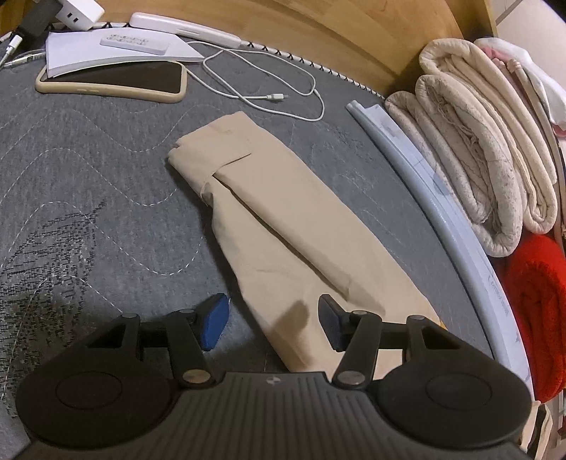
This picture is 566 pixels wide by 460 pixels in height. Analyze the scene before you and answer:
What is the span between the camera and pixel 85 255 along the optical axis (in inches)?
5.16

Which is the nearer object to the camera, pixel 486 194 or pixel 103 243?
pixel 103 243

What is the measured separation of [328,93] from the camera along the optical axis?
1.475 ft

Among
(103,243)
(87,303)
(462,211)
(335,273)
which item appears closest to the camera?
(87,303)

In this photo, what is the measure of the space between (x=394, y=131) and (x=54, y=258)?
590 millimetres

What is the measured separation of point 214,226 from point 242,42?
0.410 m

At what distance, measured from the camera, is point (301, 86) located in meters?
0.403

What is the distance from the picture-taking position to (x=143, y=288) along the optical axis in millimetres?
144

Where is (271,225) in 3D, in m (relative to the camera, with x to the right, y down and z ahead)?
(-0.004, -0.009, 0.197)

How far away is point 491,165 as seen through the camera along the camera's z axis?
0.473 m

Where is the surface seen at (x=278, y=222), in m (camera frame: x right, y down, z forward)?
(0.001, -0.011, 0.197)

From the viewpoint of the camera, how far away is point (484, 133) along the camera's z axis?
1.525ft

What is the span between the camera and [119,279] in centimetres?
13.8

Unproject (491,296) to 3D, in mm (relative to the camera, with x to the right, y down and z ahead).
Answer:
(455, 124, 403)

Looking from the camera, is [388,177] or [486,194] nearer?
[388,177]

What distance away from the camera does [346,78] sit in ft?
1.850

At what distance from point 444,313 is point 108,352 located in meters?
0.394

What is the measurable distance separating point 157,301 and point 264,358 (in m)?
0.079

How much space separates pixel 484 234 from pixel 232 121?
24.96 inches

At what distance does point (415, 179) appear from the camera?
437mm

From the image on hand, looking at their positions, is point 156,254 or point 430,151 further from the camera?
point 430,151

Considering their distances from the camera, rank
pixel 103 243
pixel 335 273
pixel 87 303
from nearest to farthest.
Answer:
pixel 87 303 → pixel 103 243 → pixel 335 273

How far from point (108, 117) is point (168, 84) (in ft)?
0.278
